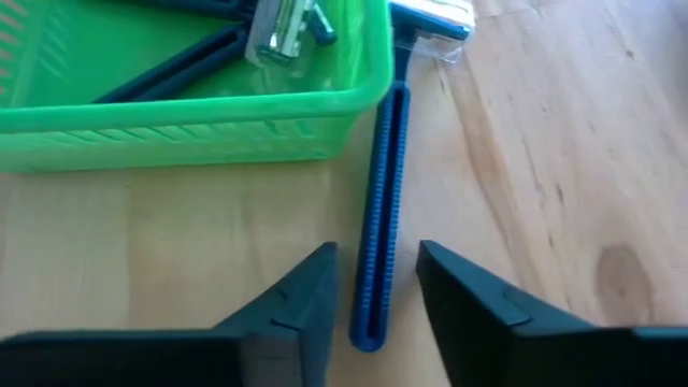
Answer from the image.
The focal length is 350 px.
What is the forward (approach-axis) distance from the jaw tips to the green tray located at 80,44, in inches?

1.8in ahead.

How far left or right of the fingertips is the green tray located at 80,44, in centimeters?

Maybe 11.4cm left.

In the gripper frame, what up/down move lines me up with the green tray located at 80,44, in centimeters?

Move 6.3cm up.

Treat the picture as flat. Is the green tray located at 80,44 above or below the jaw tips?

In the picture, the green tray located at 80,44 is above the jaw tips.

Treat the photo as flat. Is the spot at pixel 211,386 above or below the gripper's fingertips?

The spot at pixel 211,386 appears below the gripper's fingertips in the photo.

